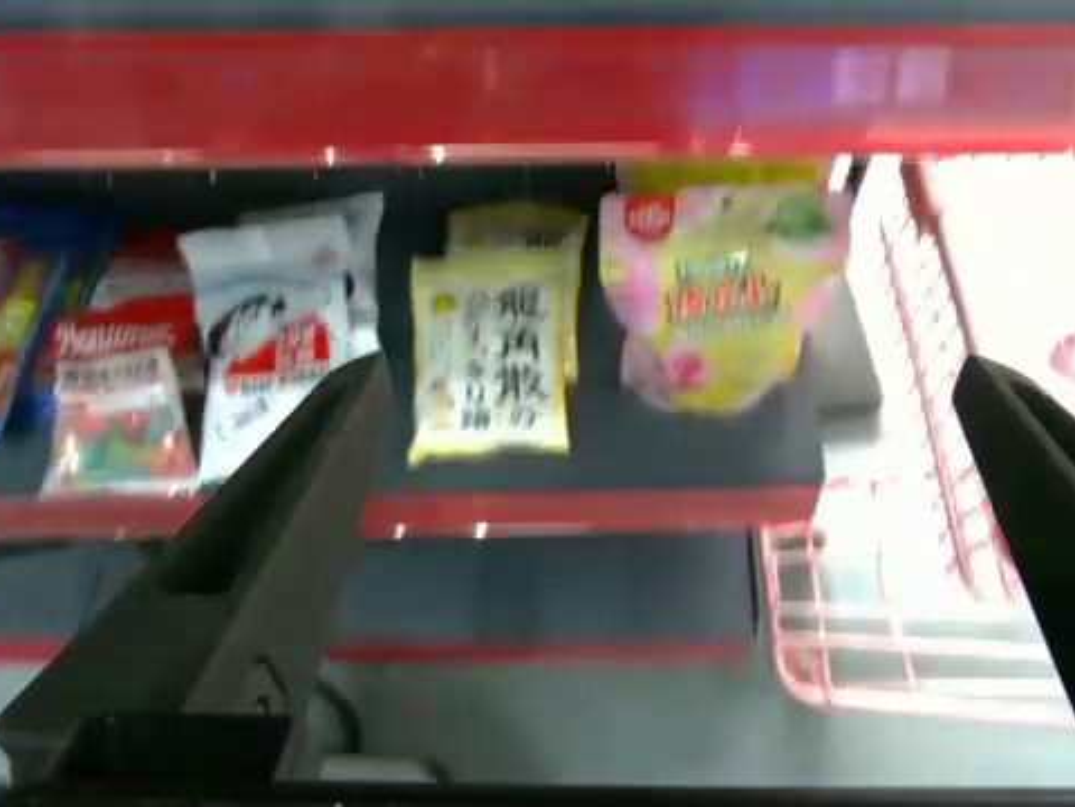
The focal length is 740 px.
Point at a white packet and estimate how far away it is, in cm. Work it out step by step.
Pixel: (269, 267)
Endpoints: (209, 354), (348, 342)
Span in pixels = √((348 − 209)² + (354 − 342)²) = 140 px
Real span ≈ 11.4 cm
Depth = focal length × real span ÷ span in pixels = 740 × 11.4 ÷ 140 = 60.3 cm
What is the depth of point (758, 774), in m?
0.93
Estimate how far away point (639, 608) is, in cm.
95.1
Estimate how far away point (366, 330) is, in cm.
62.6
